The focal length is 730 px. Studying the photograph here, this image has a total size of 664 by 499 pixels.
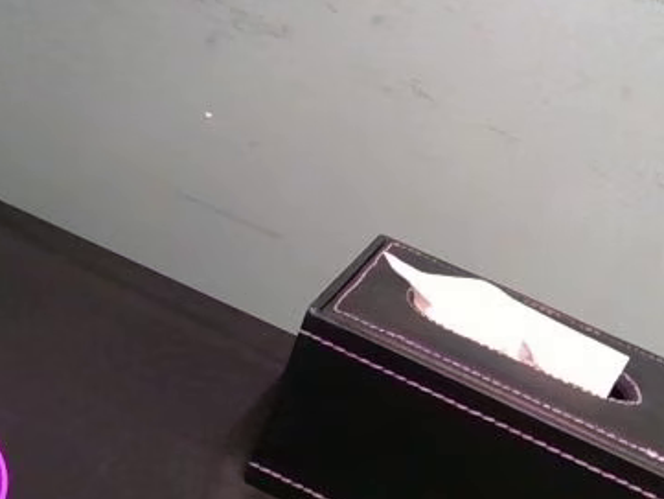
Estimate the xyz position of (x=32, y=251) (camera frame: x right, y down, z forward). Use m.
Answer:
(-0.190, 0.001, 0.452)

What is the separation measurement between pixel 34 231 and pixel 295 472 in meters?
0.268

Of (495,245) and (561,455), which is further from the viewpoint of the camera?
(495,245)

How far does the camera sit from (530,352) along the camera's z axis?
12.61 inches

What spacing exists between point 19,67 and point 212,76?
0.738ft

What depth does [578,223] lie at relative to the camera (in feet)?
2.136

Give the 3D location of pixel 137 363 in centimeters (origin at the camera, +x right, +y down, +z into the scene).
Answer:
(-10.6, 6.2, 38.4)

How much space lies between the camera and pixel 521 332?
32.4cm

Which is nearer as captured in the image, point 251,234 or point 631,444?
point 631,444

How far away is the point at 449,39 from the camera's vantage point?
64.4 centimetres

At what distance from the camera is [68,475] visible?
0.294m

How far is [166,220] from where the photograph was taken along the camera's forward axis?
2.523ft

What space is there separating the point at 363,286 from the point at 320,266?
0.402 meters

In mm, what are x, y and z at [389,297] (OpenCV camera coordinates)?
(26, 22, 332)

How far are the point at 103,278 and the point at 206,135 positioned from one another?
0.309m

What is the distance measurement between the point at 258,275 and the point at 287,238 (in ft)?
0.177

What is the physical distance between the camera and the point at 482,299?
33.4cm

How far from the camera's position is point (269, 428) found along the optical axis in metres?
0.316

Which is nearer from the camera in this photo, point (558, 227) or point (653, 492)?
point (653, 492)

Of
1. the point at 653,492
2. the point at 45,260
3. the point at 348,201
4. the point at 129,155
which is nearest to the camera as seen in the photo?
the point at 653,492

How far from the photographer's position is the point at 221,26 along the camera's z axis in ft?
2.291

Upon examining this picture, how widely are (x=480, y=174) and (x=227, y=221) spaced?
0.849 feet

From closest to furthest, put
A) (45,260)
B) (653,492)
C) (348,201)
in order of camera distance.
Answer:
(653,492), (45,260), (348,201)
